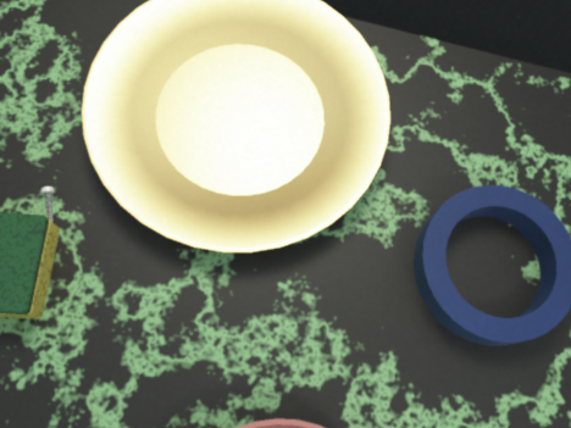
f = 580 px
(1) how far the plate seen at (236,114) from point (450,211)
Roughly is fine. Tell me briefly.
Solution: Around 167 mm.
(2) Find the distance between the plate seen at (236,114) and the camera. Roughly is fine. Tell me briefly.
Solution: 422 mm.
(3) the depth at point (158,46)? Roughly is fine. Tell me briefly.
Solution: About 427 mm from the camera.
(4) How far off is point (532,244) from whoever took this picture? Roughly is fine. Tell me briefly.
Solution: Depth: 405 mm.
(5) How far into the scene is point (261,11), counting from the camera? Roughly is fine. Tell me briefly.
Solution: 437 mm.
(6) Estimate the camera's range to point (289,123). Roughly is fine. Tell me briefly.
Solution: Around 422 mm.
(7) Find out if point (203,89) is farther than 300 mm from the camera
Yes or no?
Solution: yes
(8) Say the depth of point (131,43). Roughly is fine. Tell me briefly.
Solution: The camera is 419 mm from point (131,43).
